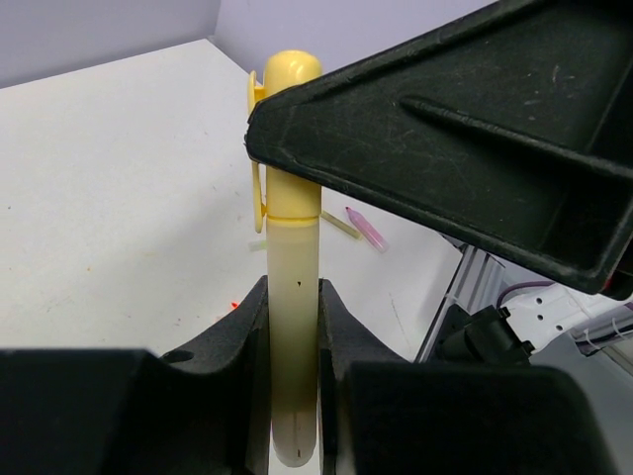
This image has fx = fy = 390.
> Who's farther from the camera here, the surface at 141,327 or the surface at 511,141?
The surface at 141,327.
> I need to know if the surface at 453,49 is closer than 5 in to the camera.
Yes.
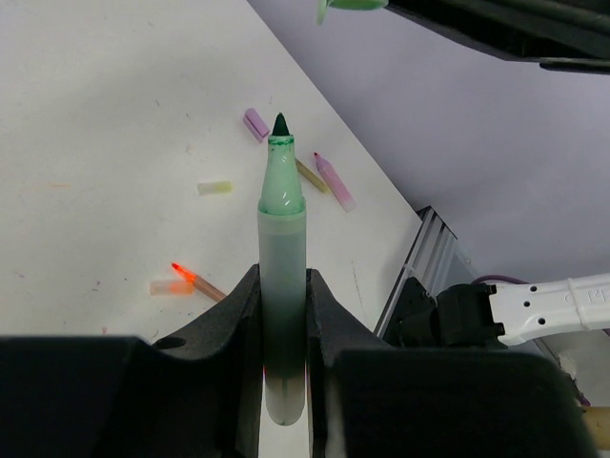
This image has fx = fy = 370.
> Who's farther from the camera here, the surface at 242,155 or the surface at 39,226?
The surface at 242,155.
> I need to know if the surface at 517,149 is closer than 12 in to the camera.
No.
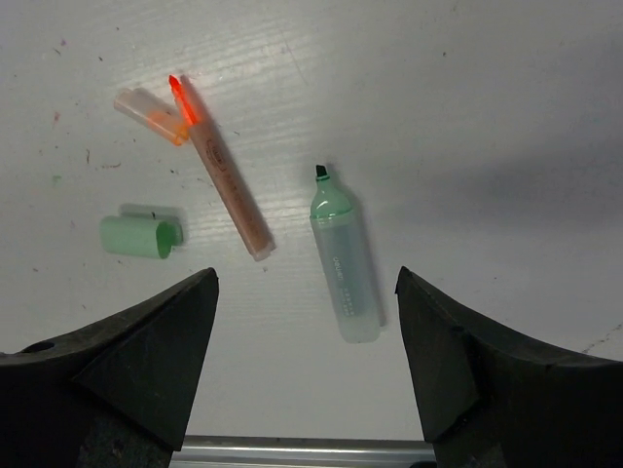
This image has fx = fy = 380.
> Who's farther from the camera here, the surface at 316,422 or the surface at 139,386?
The surface at 316,422.
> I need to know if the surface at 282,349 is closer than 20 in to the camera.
Yes.
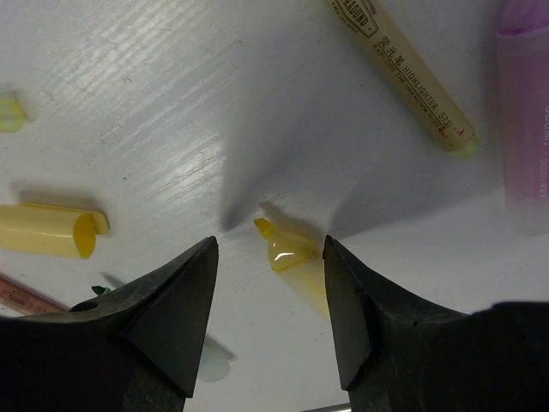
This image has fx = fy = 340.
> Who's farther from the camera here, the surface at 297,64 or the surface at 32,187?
The surface at 32,187.
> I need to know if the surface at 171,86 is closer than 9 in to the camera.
Yes.
